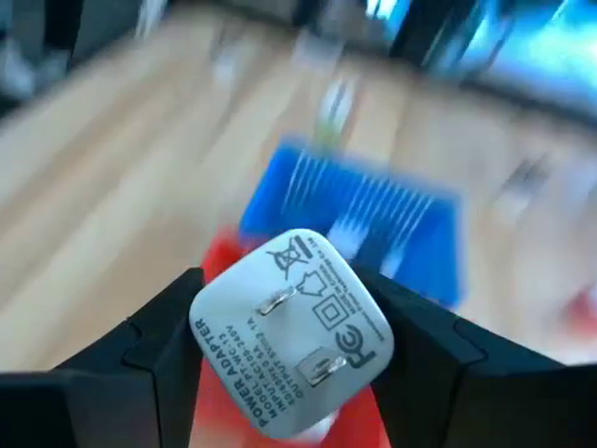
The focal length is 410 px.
Along the camera's viewing axis, the white adapter at column 290, row 324 is 7.8 centimetres out.
The camera is separated from the red basket at column 358, row 429 by 24.0 centimetres.
The span of the white adapter at column 290, row 324 from edge to edge is 3.3 centimetres.
